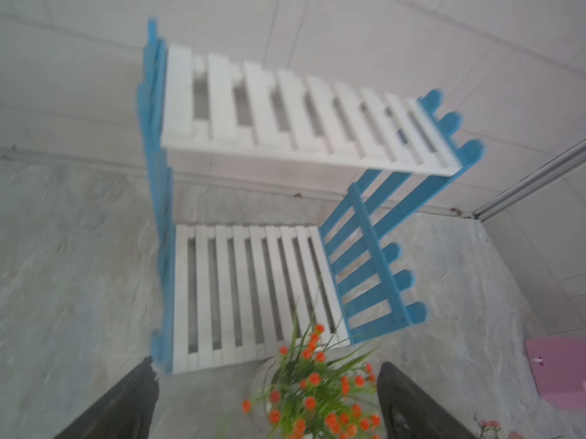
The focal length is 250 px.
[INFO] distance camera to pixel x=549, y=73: 461 millimetres
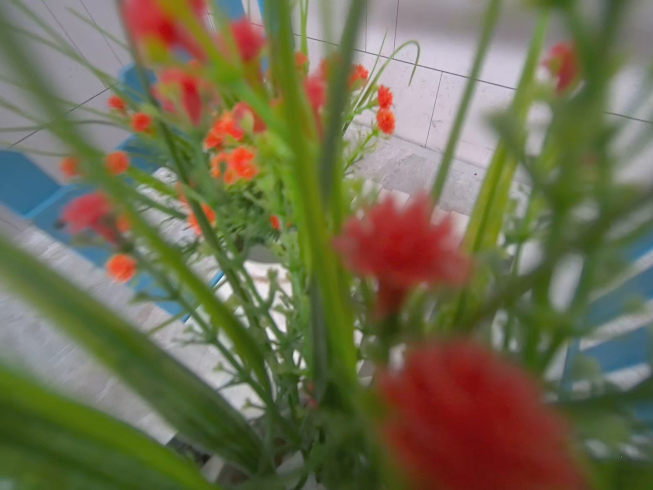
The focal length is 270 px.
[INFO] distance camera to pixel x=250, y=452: 88 millimetres
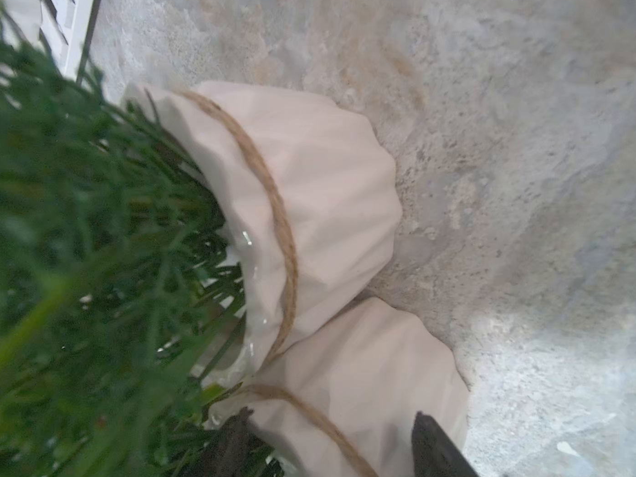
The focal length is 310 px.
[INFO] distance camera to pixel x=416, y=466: 86 millimetres
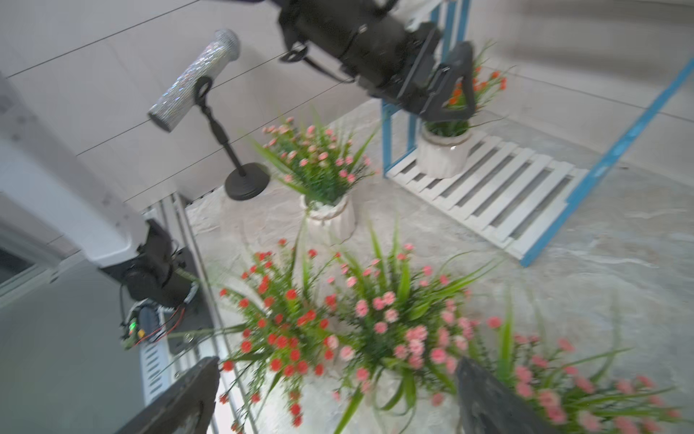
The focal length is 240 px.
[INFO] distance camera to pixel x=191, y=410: 76 millimetres
